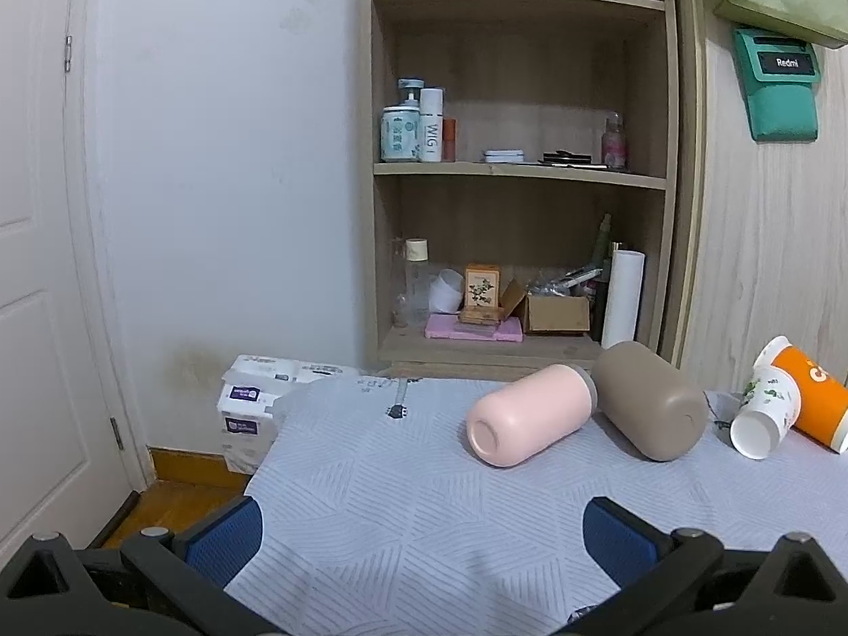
Estimate the pink cup at pixel [529, 414]'s real width, not how big it looks in the image.
a. 59 mm
b. 127 mm
c. 272 mm
=> a.
If you measured straight from the pale patterned cloth at pixel [411, 507] to the pink cup at pixel [529, 414] with a ruler, what would you get?
a. 15 mm
b. 115 mm
c. 30 mm
d. 59 mm
=> b.
Report the depth value at the pale patterned cloth at pixel [411, 507].
a. 610 mm
b. 348 mm
=> b.
The taupe cup at pixel [649, 398] is how far from the orange paper cup at pixel [818, 394]?
a. 77 mm
b. 223 mm
c. 131 mm
=> b.
